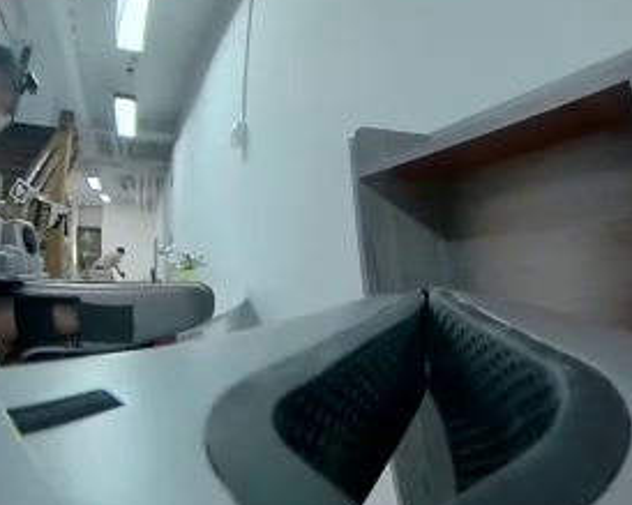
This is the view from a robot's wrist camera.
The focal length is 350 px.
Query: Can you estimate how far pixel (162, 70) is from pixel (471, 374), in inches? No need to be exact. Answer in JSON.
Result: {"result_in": 146}
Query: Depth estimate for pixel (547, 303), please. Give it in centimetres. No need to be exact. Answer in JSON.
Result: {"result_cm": 33}
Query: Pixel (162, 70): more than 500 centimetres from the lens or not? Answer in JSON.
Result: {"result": false}
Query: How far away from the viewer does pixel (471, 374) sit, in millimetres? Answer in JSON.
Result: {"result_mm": 94}
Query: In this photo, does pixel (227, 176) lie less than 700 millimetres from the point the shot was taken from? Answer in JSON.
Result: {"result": false}
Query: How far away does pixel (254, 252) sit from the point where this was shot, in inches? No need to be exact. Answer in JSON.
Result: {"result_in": 50}
